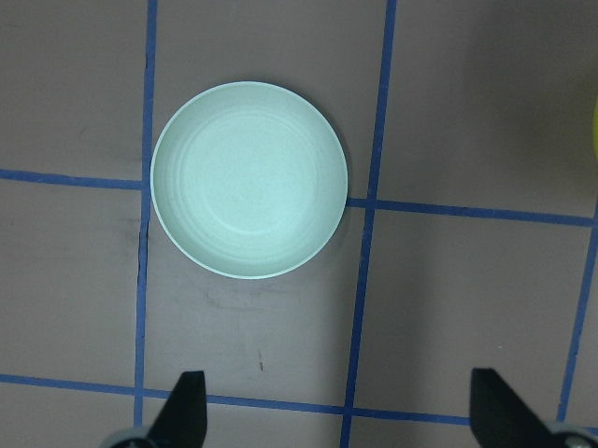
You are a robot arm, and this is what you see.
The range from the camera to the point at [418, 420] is 498 mm.
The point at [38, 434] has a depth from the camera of 514 mm.
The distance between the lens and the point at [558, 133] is 449 mm.
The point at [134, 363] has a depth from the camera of 498 mm.
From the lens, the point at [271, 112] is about 447 mm away.
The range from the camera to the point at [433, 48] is 440 mm.
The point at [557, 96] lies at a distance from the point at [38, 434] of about 698 mm.
